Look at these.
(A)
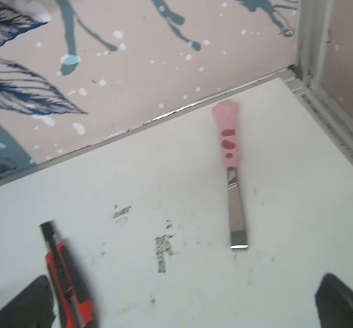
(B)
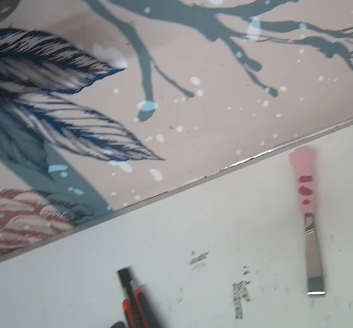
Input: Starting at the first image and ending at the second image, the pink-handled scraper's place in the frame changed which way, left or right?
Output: Right.
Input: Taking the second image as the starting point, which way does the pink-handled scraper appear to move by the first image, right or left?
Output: Left.
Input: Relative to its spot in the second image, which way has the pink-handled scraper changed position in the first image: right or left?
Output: Left.
